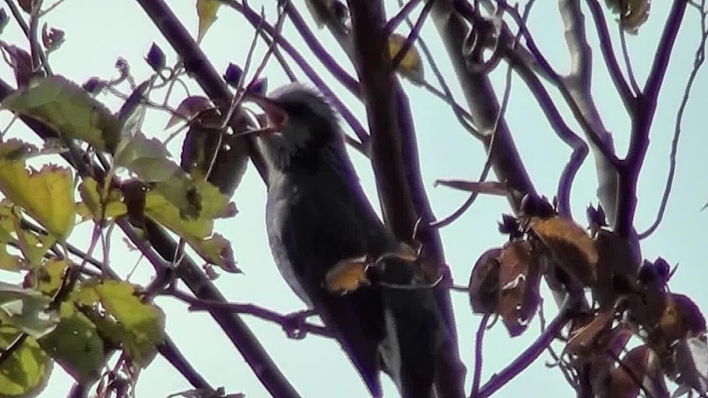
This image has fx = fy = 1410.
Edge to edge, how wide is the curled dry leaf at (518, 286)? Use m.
About 0.019 meters
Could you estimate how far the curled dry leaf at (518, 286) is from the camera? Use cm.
About 66.5 centimeters
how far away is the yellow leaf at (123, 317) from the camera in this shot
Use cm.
About 58.8 centimeters
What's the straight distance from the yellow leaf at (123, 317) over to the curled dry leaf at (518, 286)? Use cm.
About 19.0 centimeters
